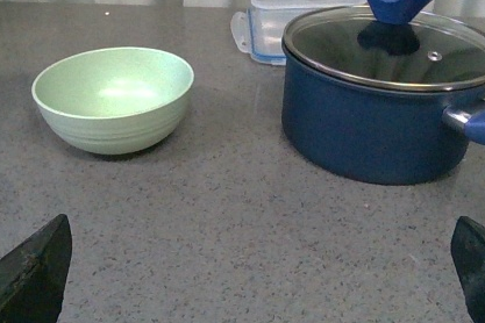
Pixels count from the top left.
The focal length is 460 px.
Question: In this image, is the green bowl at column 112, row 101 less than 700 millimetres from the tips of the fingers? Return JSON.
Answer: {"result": true}

